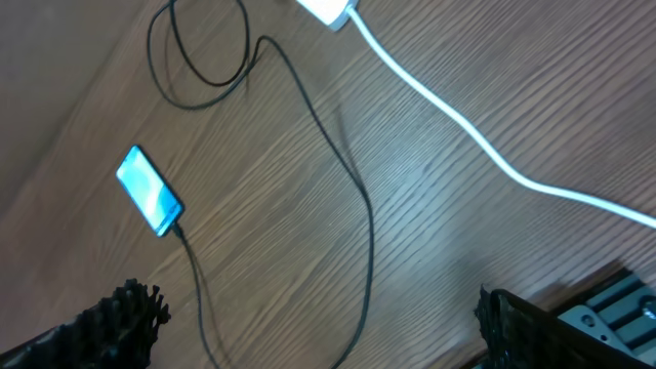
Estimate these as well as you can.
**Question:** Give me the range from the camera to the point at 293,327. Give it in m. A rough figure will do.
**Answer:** The depth is 0.46 m.

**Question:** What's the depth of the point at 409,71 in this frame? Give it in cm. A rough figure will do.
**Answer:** It's about 40 cm away.

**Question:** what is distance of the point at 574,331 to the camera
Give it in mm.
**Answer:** It's roughly 71 mm from the lens.

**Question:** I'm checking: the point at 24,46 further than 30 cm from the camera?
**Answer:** yep

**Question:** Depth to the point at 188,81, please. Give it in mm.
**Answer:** About 542 mm.

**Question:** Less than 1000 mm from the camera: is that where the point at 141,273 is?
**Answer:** yep

